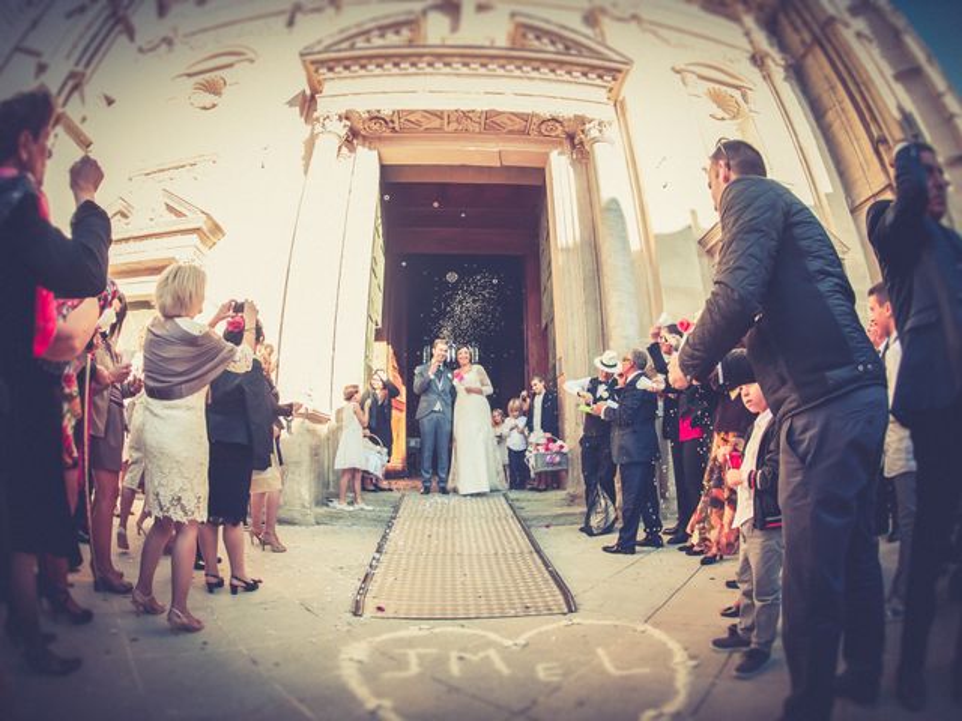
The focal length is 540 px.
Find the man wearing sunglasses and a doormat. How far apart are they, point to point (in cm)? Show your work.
Man wearing sunglasses: pixel (925, 386), depth ≈ 178.8 cm
Doormat: pixel (459, 564), depth ≈ 327.0 cm
Offset across the image ≈ 198.9 cm
Depth offset = 327.0 - 178.8 = 148.2 cm
Distance = sqrt(offset across the image^2 + depth offset^2) = sqrt(198.9^2 + 148.2^2) = 248.0 cm
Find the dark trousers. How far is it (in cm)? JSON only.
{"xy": [692, 476], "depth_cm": 455.9}
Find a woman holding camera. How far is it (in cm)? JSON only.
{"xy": [179, 428], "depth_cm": 266.7}
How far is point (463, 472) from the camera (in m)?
6.700
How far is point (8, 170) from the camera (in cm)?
165.7
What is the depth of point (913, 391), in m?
1.798
